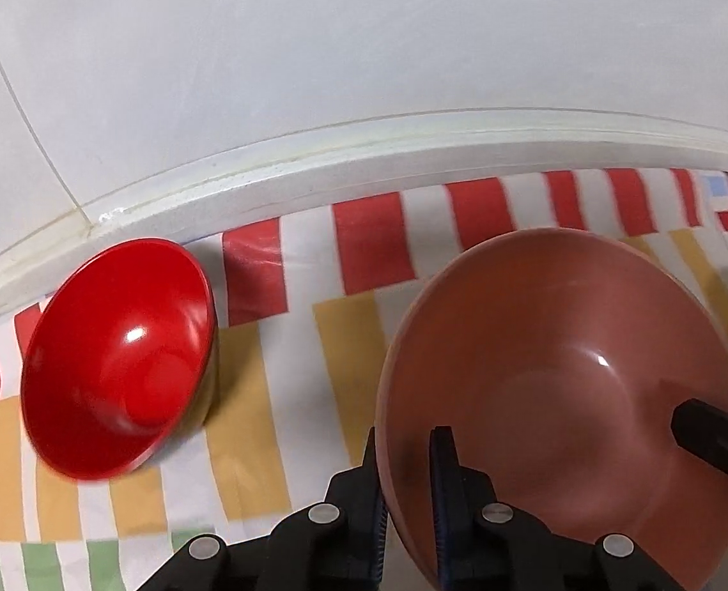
The estimated depth of the point at x=457, y=76 from the camera is 20.0 cm.
Taking depth into account, the point at x=355, y=9 and the point at x=133, y=197 are 16.6 cm apart.
Looking at the point at x=701, y=140 and the point at x=355, y=9, what sits nearer the lens is the point at x=355, y=9.
The point at x=128, y=444 has a depth from the camera of 15.3 cm.
The real-world distance between the point at x=128, y=444 and the point at x=325, y=323 is approximately 11.9 cm.
distance from the point at x=457, y=76 to the point at x=83, y=390 is roughly 26.5 cm
